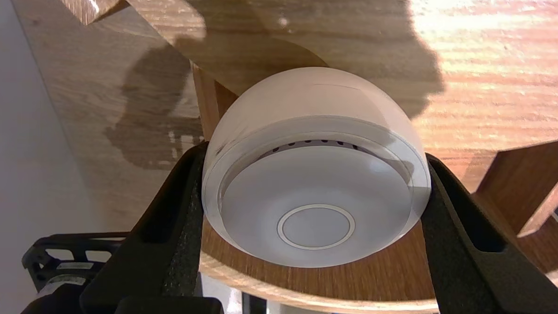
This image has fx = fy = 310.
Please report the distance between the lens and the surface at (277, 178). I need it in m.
0.096
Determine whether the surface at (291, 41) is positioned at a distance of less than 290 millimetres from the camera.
yes
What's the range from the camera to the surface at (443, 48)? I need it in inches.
5.4
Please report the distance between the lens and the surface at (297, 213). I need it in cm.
10.5
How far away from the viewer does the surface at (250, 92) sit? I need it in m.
0.111
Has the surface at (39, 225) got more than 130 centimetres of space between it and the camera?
no
